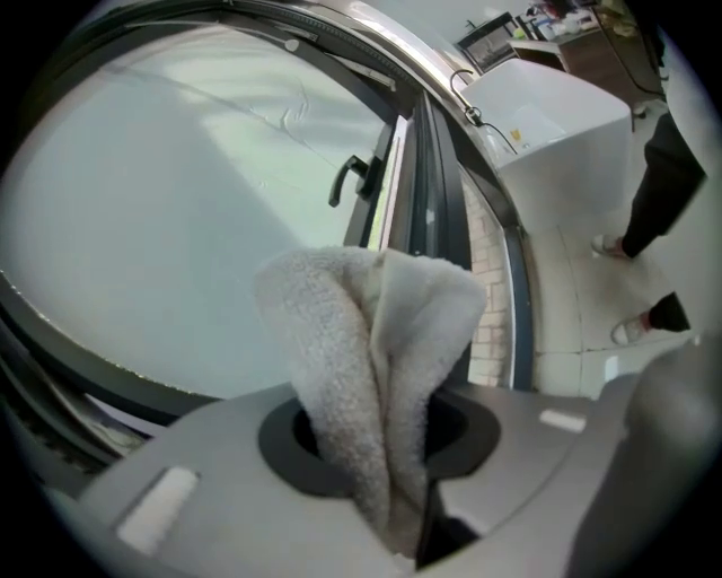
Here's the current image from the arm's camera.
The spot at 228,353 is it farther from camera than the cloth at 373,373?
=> yes
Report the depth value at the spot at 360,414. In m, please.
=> Roughly 0.061 m from the viewpoint.
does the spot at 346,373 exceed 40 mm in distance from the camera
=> yes
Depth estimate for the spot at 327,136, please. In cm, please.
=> The camera is 27.9 cm from the spot at 327,136.
